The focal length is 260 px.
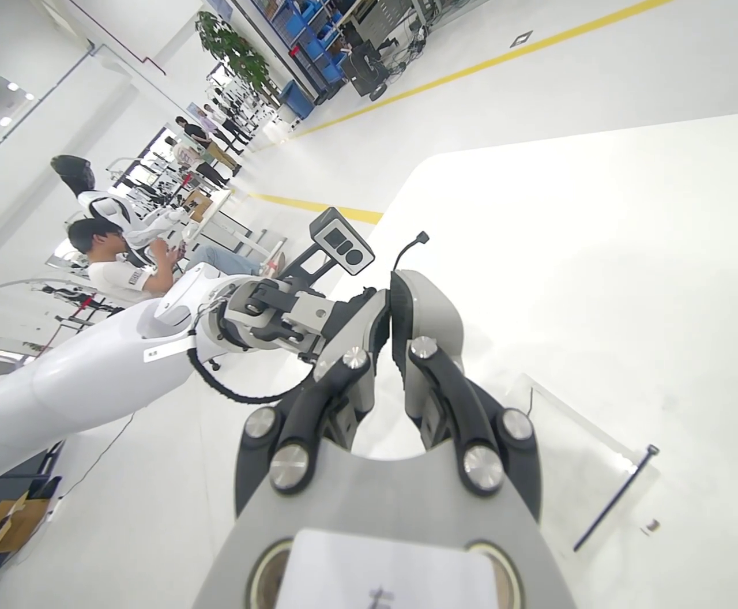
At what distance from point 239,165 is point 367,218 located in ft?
16.64

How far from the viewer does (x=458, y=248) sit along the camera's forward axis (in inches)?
15.44

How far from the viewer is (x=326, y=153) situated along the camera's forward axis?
3.32 m

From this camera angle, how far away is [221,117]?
526.7 centimetres

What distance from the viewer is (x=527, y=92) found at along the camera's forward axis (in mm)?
1611

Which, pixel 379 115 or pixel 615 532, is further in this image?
pixel 379 115

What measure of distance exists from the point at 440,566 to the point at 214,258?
2533mm

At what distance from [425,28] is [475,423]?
14.310ft

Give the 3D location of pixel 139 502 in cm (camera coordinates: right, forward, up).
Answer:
(-182.5, 185.3, -157.9)

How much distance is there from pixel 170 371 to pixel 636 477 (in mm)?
399

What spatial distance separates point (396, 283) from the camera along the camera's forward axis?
4.62 inches

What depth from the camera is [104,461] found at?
2527mm

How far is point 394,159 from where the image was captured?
219.6cm

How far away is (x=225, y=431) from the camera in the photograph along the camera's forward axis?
1741 millimetres

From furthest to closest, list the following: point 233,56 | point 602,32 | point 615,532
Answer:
point 233,56 > point 602,32 > point 615,532

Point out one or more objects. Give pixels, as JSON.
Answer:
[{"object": "zip tie", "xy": [423, 237]}]

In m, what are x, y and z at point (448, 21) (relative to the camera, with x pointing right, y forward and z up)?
(0.664, 2.986, 3.064)

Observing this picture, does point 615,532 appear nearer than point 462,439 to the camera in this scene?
No
